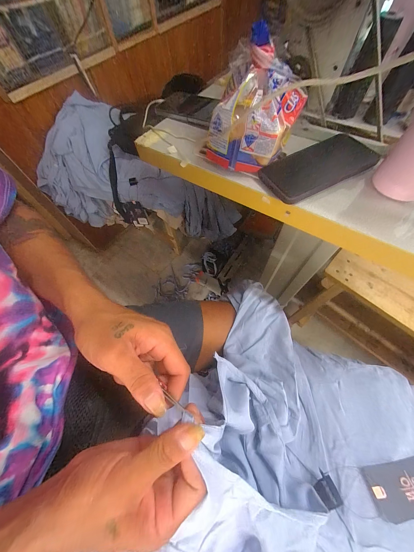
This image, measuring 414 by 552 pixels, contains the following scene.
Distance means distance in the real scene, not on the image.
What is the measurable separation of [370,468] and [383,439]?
1.64 inches

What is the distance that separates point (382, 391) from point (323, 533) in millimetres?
197

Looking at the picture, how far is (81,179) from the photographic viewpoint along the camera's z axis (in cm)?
71.6

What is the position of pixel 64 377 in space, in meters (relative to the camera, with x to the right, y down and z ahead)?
(-0.187, 0.134, 0.263)

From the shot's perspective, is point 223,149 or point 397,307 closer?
point 223,149

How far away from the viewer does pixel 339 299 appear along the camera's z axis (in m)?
0.778

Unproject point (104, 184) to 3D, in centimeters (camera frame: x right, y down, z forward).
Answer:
(-35.9, -31.9, 69.7)

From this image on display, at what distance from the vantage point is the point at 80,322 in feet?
0.651

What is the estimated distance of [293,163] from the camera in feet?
0.983

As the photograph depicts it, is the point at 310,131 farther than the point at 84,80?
No

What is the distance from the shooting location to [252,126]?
0.253 m

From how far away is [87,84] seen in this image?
684mm

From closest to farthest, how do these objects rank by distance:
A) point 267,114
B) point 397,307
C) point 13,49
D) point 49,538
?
point 49,538
point 267,114
point 397,307
point 13,49

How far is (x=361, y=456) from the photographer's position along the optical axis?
261 millimetres

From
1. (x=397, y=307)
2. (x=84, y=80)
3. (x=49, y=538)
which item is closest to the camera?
(x=49, y=538)

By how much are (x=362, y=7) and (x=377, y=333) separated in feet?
2.839

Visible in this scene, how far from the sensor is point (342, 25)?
30.0cm

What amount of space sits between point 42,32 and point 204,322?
2.991 feet

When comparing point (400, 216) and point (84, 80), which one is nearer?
point (400, 216)

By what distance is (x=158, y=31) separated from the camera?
0.687 m

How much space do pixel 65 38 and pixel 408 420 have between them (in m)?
1.195

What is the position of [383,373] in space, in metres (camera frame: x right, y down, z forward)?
(0.294, 0.162, 0.333)

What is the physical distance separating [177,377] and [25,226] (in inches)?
11.00
